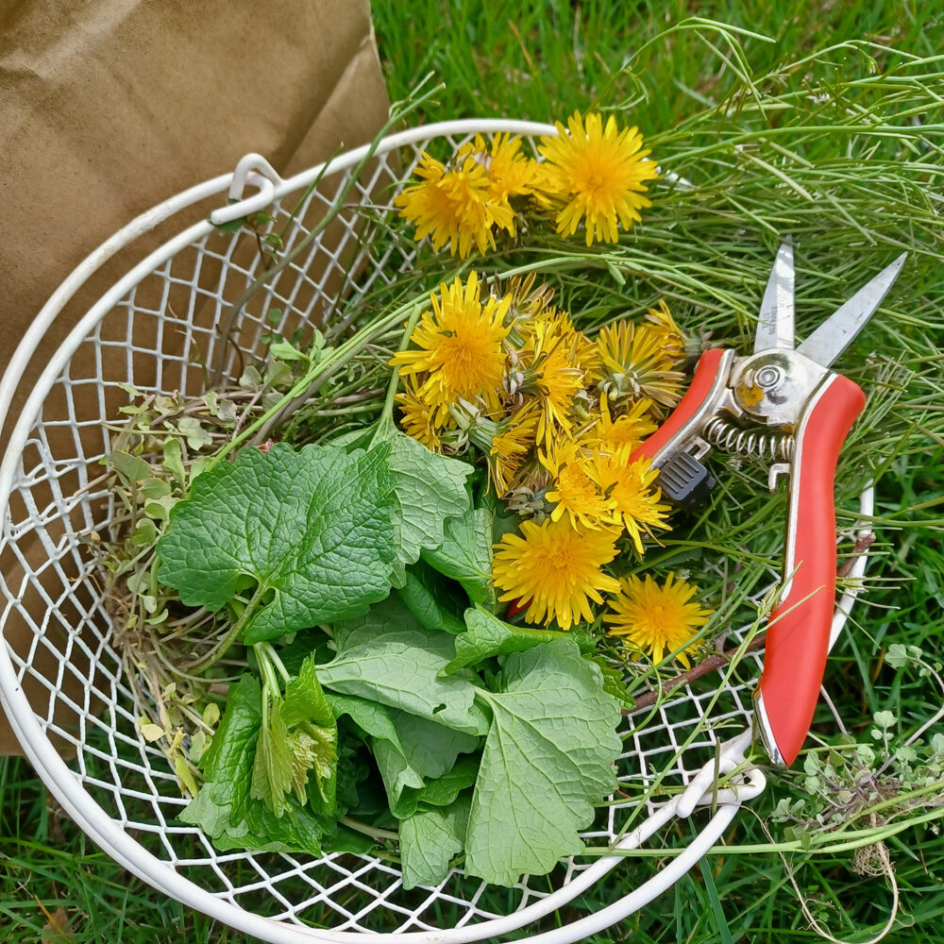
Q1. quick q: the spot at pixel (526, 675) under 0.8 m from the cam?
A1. yes

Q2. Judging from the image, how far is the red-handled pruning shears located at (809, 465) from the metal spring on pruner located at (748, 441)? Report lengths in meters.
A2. Around 0.025 m.

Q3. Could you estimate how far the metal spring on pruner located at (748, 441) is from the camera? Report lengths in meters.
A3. It's roughly 0.476 m from the lens.

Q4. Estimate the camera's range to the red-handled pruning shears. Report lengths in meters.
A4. It's about 0.464 m away.

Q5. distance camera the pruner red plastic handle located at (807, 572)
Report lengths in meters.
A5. It's 0.456 m away.

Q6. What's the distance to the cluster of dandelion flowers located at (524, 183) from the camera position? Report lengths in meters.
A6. That's 0.475 m.

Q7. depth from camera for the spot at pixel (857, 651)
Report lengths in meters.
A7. Depth: 0.539 m.

